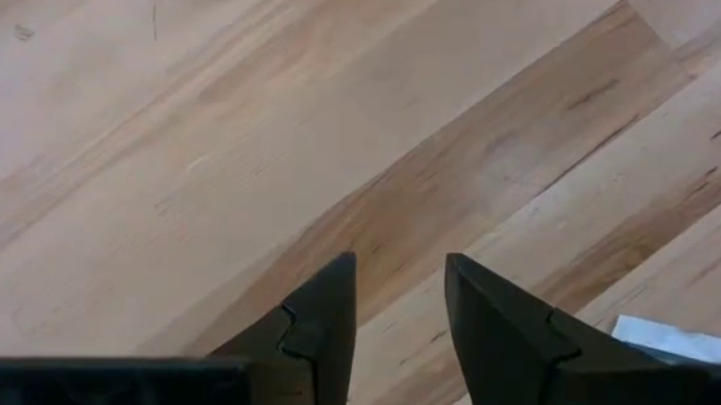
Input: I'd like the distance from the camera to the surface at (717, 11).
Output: about 17.0 centimeters
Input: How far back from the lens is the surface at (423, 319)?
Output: about 16.2 centimeters
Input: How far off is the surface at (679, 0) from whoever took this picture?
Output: about 17.0 centimeters
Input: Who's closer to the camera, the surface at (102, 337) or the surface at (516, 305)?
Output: the surface at (516, 305)
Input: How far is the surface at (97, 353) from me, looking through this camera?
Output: about 16.3 centimeters
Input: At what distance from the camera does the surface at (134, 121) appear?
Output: about 17.0 centimeters
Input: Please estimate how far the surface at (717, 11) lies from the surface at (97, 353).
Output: about 28.3 centimeters
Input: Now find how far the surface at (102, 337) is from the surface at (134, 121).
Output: about 8.7 centimeters
